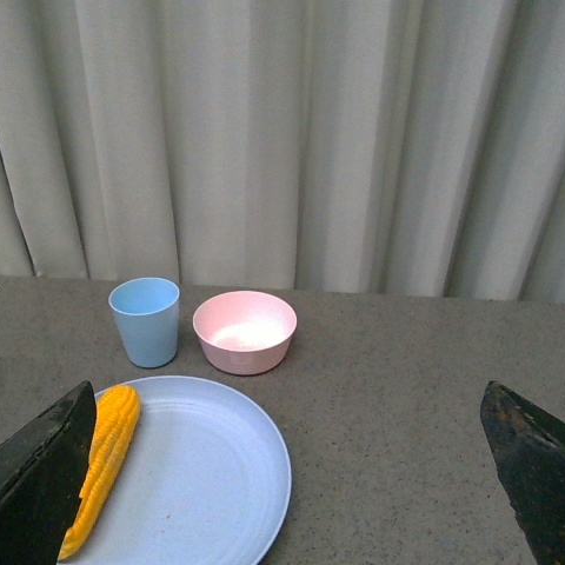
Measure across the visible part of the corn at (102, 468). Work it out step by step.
Physical span ≈ 14.0 cm
Edge pixels: (85, 539), (124, 385)
Span in pixels = √((124 − 85)² + (539 − 385)²) = 159 px
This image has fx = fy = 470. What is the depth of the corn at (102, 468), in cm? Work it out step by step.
Depth = focal length × physical span / span in pixels = 470 × 14.0 / 159 = 41.4 cm
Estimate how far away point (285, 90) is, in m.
0.553
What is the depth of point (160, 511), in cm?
37.8
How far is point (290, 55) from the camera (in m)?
0.534
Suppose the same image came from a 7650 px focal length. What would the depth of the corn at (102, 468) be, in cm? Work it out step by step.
Depth = focal length × physical span / span in pixels = 7650 × 14.0 / 159 = 673.6 cm
